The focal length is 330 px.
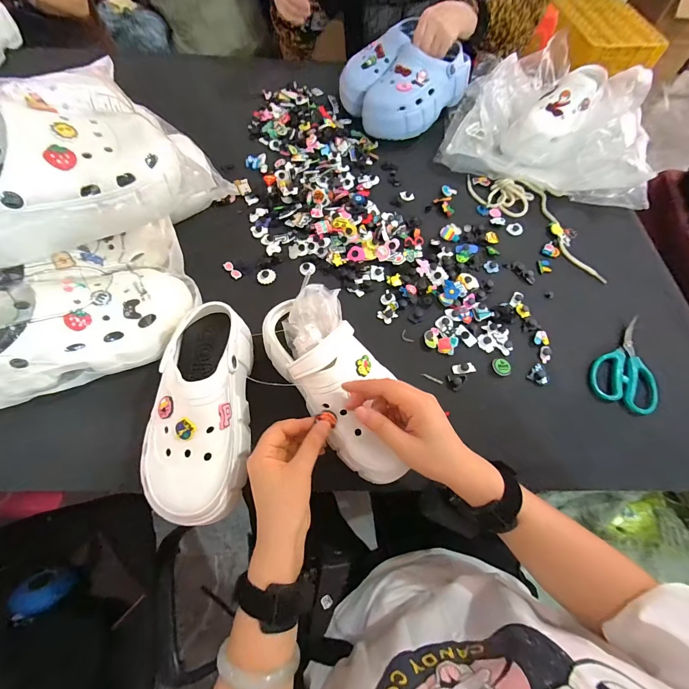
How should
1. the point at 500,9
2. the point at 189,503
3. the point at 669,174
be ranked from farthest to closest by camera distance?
1. the point at 669,174
2. the point at 500,9
3. the point at 189,503

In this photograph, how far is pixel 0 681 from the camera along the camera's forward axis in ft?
1.484

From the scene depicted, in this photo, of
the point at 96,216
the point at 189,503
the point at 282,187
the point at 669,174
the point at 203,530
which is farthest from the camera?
the point at 669,174

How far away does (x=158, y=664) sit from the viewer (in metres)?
0.593

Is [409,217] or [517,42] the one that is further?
[517,42]

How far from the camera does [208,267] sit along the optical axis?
524 millimetres

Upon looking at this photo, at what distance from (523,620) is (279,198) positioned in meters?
0.648

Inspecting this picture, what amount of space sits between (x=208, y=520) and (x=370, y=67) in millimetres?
829

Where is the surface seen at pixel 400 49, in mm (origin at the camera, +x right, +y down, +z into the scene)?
(110, -575, 633)

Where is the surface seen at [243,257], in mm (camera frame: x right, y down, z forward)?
(-167, -144, 540)

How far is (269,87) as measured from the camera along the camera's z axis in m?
0.779

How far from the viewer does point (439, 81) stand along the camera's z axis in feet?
2.083

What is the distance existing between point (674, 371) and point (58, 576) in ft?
3.625

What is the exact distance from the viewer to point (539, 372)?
456 mm

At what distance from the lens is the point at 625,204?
2.009 feet

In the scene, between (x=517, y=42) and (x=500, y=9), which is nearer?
(x=500, y=9)

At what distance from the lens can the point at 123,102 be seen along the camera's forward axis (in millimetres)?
420

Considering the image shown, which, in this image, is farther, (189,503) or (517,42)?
(517,42)

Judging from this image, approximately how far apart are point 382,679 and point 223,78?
3.566ft

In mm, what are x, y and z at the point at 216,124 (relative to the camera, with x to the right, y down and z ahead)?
(-292, -504, 745)

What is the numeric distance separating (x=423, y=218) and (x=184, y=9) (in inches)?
92.45

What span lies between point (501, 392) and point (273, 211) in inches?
18.90

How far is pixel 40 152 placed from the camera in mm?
320
